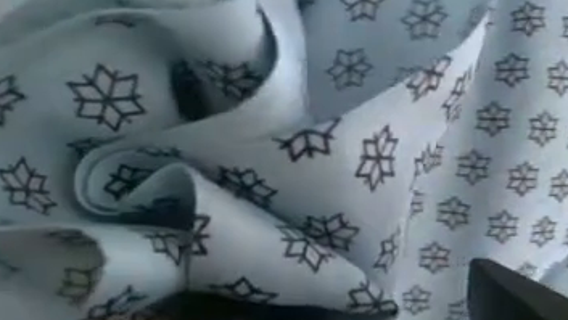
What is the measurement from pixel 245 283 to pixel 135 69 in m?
0.036

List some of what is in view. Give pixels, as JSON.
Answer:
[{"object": "crumpled cloth", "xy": [349, 148]}]

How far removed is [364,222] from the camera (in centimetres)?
8.7

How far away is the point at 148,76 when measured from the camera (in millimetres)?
82

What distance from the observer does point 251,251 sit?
77 millimetres

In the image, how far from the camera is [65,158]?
0.270ft

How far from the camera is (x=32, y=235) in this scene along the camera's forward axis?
78mm

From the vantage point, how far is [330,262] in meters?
0.081

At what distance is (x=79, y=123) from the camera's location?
8.2cm

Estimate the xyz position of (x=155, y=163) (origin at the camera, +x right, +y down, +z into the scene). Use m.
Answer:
(-0.019, 0.001, 0.082)

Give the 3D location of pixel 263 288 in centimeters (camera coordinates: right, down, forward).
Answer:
(-0.3, 1.9, 7.8)

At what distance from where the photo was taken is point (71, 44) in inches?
3.10

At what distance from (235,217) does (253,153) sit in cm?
1.2

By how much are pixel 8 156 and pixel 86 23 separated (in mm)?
23
